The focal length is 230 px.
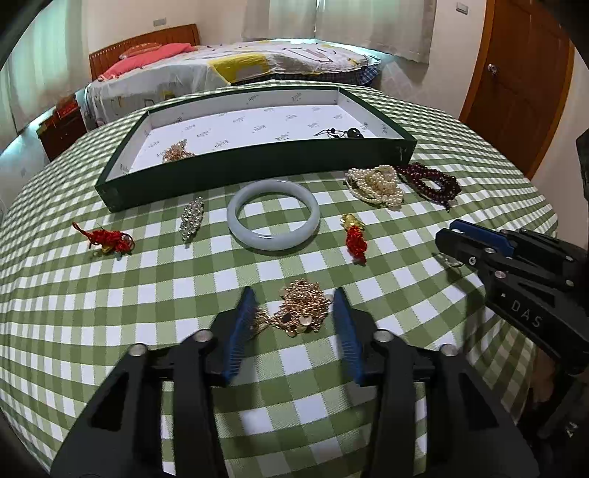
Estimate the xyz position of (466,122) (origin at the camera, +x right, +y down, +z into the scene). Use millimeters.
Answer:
(1266, -847, 1157)

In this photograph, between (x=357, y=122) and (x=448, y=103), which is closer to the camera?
(x=357, y=122)

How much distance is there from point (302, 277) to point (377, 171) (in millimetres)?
119

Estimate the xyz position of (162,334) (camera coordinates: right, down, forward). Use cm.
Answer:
(-7.8, 5.7, 10.8)

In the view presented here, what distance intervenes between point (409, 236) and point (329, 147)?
10.2 cm

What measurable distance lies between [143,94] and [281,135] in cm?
83.8

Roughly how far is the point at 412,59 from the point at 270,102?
1.497m

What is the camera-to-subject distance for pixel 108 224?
0.523ft

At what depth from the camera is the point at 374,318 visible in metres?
0.123

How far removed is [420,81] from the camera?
1.176 m

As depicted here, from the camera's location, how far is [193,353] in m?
0.061

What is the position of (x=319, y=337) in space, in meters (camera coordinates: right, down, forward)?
(0.013, 0.055, 0.115)

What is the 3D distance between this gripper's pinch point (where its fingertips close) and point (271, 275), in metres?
0.020

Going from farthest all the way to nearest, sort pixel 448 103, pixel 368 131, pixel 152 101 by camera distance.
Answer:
pixel 448 103
pixel 152 101
pixel 368 131

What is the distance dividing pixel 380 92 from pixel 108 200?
2.384 feet

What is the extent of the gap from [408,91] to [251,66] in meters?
1.375

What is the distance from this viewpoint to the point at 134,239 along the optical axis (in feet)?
0.493

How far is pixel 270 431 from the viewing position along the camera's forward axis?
0.080m

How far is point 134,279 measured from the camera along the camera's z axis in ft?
0.422

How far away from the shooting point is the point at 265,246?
146 millimetres

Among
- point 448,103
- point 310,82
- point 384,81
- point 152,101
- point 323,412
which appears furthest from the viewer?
point 384,81

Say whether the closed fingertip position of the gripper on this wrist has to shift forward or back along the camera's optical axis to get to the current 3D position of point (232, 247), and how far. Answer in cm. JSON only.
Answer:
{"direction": "forward", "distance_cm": 2.0}

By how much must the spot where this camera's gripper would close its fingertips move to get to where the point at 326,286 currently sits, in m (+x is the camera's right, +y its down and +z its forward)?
(0.020, -0.005, 0.005)

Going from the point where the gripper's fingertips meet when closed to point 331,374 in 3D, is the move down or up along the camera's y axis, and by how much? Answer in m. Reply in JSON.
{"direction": "down", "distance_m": 0.037}

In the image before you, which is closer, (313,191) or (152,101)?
(313,191)

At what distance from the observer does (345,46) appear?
1.235 metres

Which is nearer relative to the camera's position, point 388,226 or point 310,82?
point 388,226
